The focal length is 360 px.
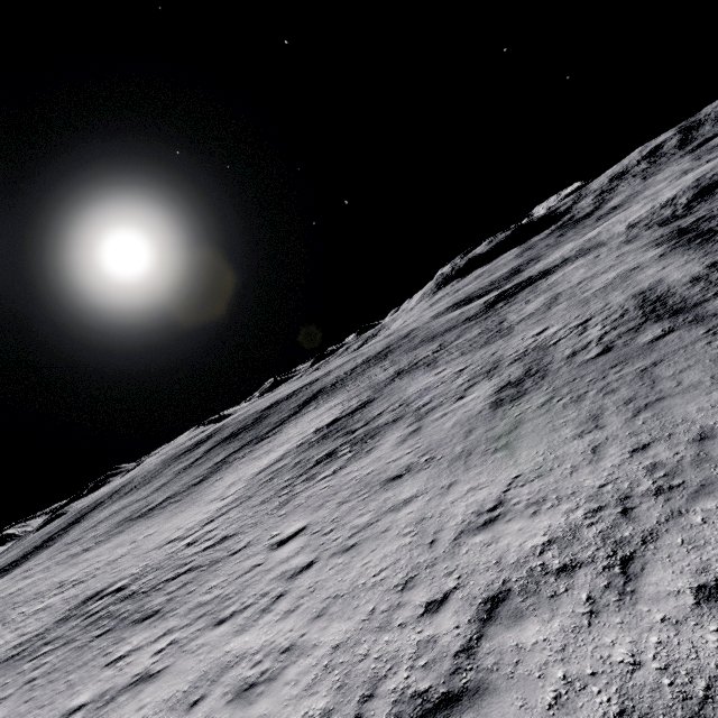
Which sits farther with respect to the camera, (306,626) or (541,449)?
(541,449)

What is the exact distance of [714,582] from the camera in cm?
482

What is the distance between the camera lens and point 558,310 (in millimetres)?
26250

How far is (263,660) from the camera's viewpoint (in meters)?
7.57

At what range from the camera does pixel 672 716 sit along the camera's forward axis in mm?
3715

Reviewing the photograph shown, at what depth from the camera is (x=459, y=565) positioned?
7.51m

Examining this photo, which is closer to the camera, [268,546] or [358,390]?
[268,546]

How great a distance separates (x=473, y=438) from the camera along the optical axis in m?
13.9

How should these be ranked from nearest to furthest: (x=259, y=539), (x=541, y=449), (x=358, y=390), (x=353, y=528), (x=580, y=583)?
(x=580, y=583) → (x=541, y=449) → (x=353, y=528) → (x=259, y=539) → (x=358, y=390)

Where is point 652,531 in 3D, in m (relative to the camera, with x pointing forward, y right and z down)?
(6.05, 4.94, 2.90)

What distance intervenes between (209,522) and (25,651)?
8865 millimetres

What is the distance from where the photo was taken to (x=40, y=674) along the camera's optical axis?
12266 mm

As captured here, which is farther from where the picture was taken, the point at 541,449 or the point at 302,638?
the point at 541,449

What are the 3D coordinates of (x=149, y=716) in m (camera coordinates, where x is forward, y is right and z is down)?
(7.50, -4.37, 7.46)

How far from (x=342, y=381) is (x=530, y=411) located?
39.2 meters

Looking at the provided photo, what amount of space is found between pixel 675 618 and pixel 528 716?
227 cm

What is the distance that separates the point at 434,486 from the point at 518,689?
712 cm

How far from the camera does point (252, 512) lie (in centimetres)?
1953

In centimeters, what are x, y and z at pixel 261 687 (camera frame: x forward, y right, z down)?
(681, -184, 622)

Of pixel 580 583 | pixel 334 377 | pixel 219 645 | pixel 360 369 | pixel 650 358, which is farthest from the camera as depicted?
pixel 334 377

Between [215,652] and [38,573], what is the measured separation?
38.9 meters

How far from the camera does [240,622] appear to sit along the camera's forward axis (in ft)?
31.2

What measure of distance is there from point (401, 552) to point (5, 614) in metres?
33.1
